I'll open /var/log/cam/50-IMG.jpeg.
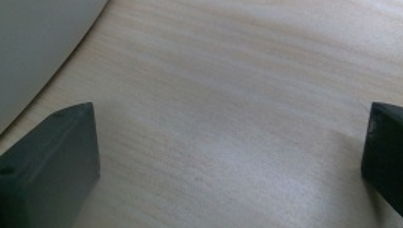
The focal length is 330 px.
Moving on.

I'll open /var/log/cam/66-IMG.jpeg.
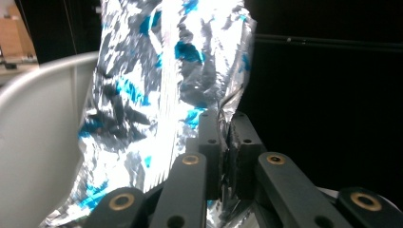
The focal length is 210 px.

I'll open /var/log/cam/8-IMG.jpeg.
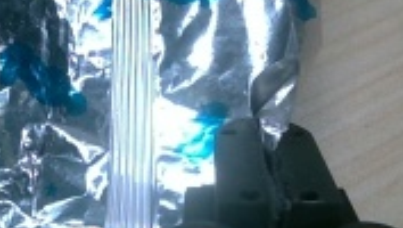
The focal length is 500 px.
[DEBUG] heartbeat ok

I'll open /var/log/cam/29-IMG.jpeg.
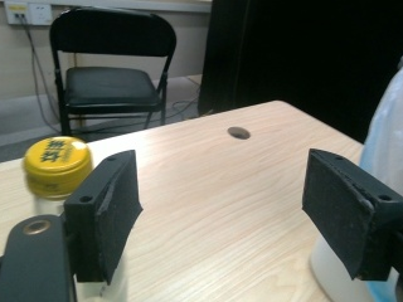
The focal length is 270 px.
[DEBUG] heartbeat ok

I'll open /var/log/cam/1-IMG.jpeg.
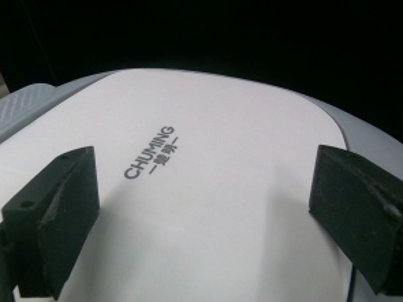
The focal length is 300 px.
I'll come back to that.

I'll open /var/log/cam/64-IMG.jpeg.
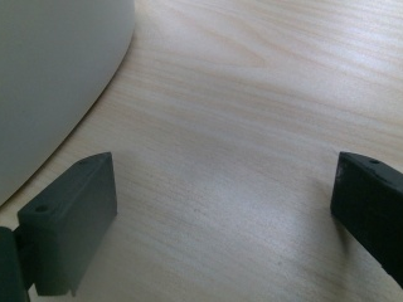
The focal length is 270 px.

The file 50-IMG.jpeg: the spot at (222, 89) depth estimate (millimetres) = 120
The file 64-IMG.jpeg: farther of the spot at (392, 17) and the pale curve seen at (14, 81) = spot at (392, 17)
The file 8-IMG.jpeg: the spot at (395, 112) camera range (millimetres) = 123
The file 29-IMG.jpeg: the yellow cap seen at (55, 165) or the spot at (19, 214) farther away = spot at (19, 214)
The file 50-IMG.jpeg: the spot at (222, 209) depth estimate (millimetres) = 104
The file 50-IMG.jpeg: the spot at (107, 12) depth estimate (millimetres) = 135
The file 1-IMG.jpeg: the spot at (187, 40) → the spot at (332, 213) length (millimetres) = 1114
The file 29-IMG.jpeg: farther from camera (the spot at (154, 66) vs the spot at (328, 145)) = spot at (154, 66)
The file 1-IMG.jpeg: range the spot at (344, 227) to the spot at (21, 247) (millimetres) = 82
